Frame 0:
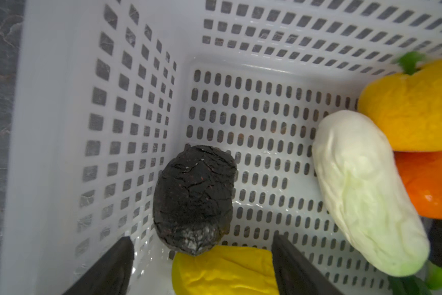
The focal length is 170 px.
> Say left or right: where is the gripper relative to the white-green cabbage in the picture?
left
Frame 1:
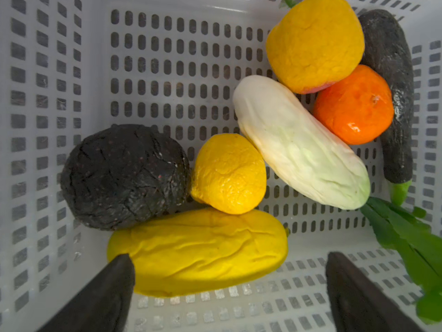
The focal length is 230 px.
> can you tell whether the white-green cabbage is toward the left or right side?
right
